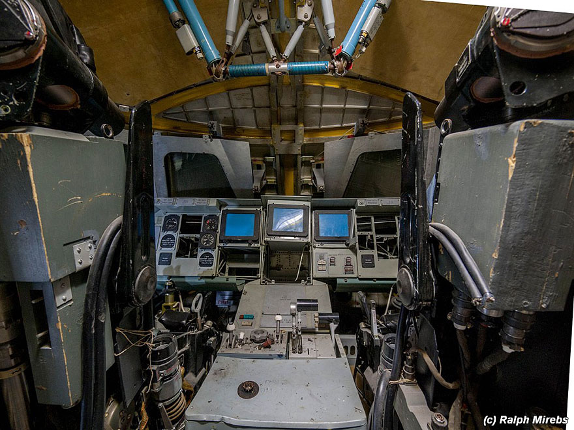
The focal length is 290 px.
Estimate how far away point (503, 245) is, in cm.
65.1
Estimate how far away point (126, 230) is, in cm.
91.3
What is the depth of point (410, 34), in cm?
174.5
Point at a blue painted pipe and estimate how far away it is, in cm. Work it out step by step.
Location: (283, 69)
Opposite edges: (227, 70), (327, 66)
Apparent span = sqrt((327 - 227)**2 + (70 - 66)**2) = 100 px
True span ~ 61.7 cm
Depth = focal length * true span / apparent span = 290 * 61.7 / 100 = 178.9 cm
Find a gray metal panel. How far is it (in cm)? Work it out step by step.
Location: (57, 339)
Opposite edges: (53, 283), (62, 405)
Apparent span = sqrt((62 - 53)**2 + (405 - 283)**2) = 122 px
True span ~ 33.8 cm
Depth = focal length * true span / apparent span = 290 * 33.8 / 122 = 80.3 cm
